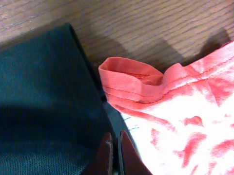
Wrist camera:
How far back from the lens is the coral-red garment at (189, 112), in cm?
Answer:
Approximately 13.1 centimetres.
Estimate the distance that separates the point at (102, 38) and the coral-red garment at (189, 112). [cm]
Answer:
Around 9.5 centimetres.
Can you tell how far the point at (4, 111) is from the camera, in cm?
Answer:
It's roughly 12.7 centimetres from the lens.
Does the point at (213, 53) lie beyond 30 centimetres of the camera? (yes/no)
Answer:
no
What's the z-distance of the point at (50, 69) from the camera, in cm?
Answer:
Depth: 12.7 centimetres.
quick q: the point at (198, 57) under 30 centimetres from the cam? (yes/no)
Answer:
yes
